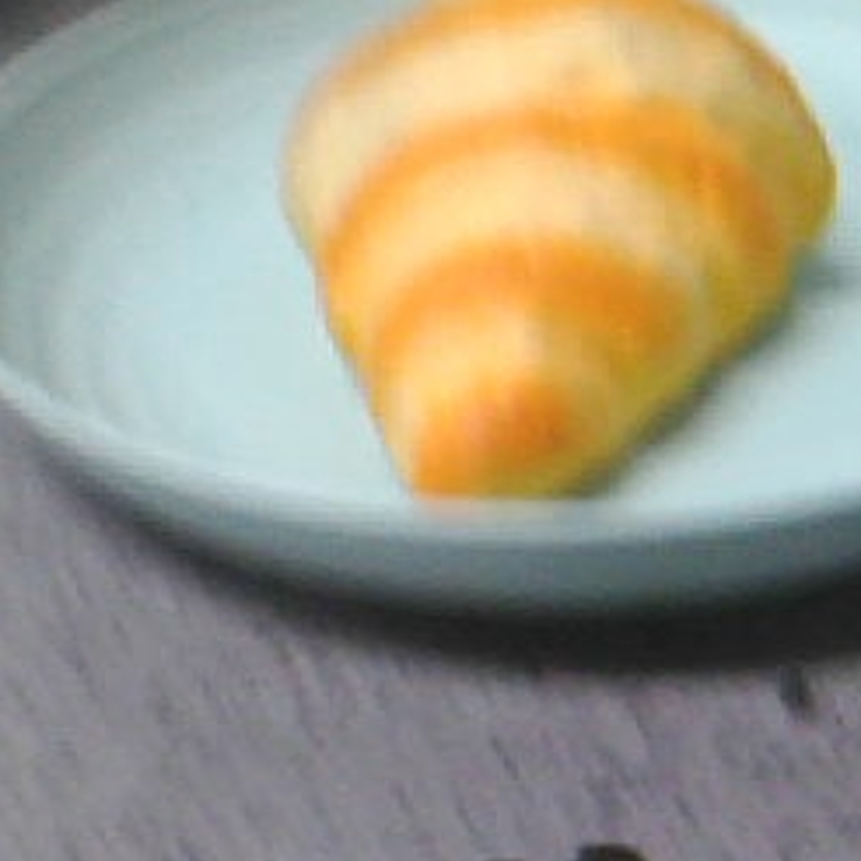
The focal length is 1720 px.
For a two-finger grasp, how wide is the bread? Give it in millimeters. A rough figure will do.
78 mm

